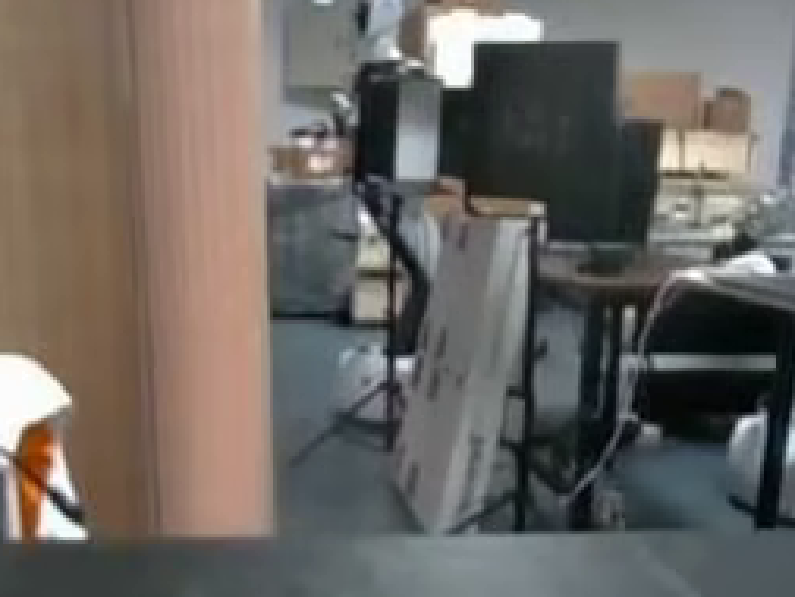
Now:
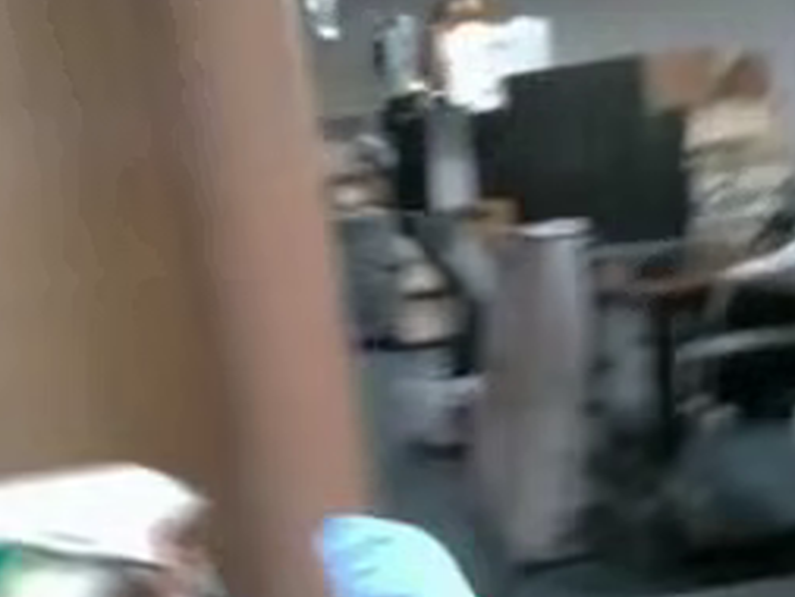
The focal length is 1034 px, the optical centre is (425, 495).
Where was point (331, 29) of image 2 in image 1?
out of view
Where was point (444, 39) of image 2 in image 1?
[435, 21]
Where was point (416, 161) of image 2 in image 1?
[381, 127]
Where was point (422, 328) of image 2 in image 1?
[372, 305]
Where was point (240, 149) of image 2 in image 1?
[186, 57]
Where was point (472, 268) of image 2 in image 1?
[421, 241]
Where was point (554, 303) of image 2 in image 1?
[496, 285]
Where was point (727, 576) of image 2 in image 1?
hidden
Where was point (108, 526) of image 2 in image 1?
out of view
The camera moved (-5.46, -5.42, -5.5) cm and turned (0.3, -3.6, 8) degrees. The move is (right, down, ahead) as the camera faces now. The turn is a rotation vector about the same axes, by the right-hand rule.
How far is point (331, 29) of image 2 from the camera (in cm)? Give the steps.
Match in image 1: out of view, so can't triangulate
Depth by eye ≈ 651.7 cm
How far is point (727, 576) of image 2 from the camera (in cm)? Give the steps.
Match in image 1: hidden, so can't triangulate
Depth by eye ≈ 250.8 cm
